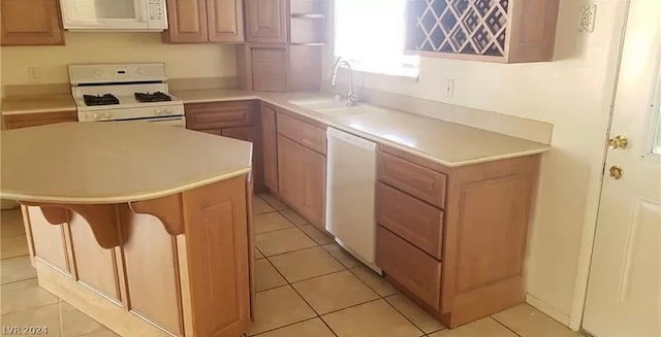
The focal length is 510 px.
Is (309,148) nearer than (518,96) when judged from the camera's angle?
No

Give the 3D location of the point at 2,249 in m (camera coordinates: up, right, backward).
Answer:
(-0.54, -2.17, -3.39)

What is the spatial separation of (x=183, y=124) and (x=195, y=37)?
76cm

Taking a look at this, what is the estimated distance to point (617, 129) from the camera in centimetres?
222

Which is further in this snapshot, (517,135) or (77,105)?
(77,105)

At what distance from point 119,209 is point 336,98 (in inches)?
89.3

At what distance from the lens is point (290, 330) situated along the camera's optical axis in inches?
99.0

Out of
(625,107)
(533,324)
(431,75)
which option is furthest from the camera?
(431,75)

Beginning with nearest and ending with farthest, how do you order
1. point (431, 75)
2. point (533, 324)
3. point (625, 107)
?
point (625, 107) < point (533, 324) < point (431, 75)

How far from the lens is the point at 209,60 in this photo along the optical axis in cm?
465

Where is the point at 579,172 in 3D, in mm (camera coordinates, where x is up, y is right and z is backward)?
(-19, 1165, -2387)

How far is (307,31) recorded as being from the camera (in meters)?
4.37

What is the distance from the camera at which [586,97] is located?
2322 mm

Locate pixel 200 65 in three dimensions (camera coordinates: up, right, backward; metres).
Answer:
(0.93, -1.17, -4.62)

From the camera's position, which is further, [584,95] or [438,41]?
[438,41]

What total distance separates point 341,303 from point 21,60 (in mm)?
3156

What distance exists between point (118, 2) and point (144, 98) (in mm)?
734

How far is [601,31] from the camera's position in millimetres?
2225

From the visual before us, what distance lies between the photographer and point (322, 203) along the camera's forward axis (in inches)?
137

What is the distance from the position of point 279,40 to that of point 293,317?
99.3 inches

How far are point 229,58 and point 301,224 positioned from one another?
5.96 ft

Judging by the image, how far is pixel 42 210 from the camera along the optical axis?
7.59 ft

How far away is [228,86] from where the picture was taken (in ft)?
15.6
